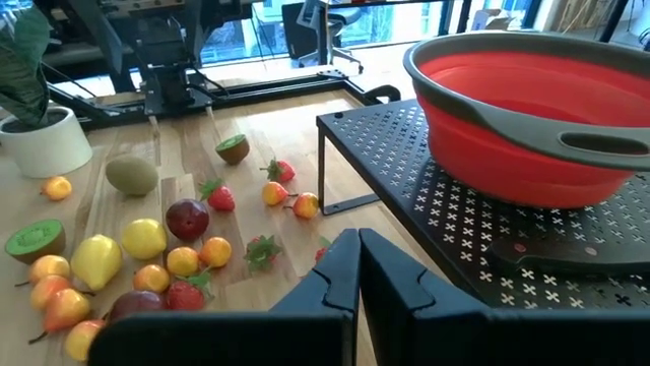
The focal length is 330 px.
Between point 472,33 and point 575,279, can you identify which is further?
point 472,33

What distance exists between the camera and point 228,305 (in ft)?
1.05

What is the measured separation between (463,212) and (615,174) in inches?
3.44

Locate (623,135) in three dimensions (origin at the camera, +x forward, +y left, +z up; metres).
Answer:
(0.148, -0.131, 0.022)

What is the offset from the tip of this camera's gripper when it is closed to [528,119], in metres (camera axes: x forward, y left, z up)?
(0.051, -0.085, 0.050)

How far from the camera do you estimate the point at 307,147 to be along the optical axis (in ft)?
1.85

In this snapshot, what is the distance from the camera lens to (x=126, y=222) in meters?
0.42

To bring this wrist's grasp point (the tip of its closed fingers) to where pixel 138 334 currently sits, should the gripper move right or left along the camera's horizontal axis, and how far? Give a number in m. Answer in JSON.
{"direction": "left", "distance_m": 0.031}

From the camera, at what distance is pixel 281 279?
1.134ft

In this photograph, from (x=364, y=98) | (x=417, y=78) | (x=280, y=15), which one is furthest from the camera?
(x=280, y=15)

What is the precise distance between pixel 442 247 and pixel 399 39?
4.12 metres

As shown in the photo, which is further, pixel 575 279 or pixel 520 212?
pixel 520 212

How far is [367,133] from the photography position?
32.0 centimetres

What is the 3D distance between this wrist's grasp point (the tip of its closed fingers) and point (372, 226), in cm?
30.5

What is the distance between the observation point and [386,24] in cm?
372.4

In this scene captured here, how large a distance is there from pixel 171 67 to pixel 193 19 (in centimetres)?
34.4

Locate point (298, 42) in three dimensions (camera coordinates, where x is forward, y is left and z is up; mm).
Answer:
(3329, 345, 1428)

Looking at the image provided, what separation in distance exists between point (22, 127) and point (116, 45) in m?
0.29

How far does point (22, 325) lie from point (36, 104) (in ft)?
1.04

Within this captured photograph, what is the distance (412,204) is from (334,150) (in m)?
0.33

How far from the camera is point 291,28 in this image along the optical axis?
328.9cm

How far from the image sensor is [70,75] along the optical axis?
808 mm

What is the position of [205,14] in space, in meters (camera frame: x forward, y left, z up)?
(0.350, 0.135, 0.180)

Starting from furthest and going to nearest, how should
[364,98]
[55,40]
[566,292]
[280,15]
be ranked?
[280,15] > [55,40] > [364,98] > [566,292]

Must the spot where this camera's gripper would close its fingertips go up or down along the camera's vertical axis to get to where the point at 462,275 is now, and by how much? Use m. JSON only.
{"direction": "down", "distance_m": 0.033}

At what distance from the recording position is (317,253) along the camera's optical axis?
362mm
